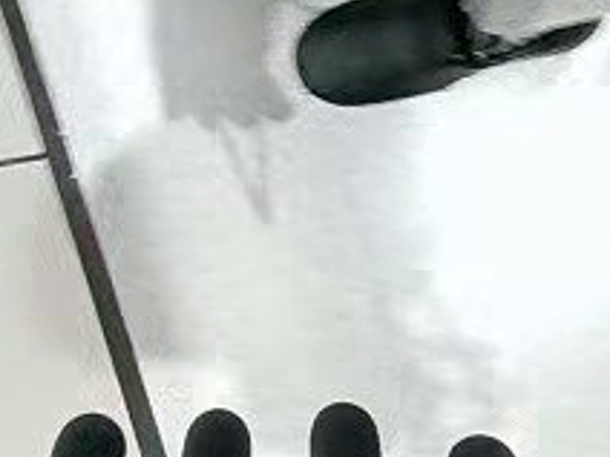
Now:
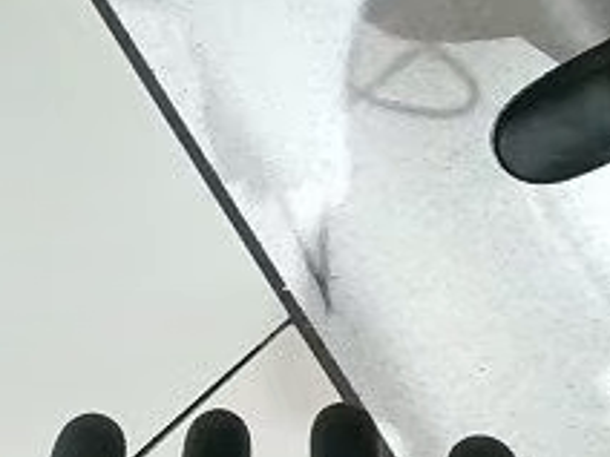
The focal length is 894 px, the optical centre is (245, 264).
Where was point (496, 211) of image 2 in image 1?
[281, 120]
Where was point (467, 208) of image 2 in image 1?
[255, 109]
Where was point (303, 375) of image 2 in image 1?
[36, 215]
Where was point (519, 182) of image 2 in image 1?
[309, 98]
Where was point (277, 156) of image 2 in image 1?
[85, 0]
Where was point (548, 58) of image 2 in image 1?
out of view
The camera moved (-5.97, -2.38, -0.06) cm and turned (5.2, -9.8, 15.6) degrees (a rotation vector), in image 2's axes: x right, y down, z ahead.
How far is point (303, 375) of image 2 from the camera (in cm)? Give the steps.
In image 1: (36, 215)
Lens distortion: small
With the camera's turn undone = (36, 215) rotated by (-5.2, 9.8, -15.6) degrees = (196, 332)
Parallax in x = 196 - 303 = -107 px
Pixels from centre = 196 - 245 = -49 px
Depth = (focal length * move right - pixels from centre * move ahead) / parallax = (894 * (-5.97) - (-49) * (-0.06)) / (-107) = (-5337.18 - 2.94) / (-107) = -5340.12 / (-107) = 49.9 cm
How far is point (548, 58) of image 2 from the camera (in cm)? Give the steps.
In image 1: out of view, so can't triangulate
Estimated depth ~ 57.3 cm
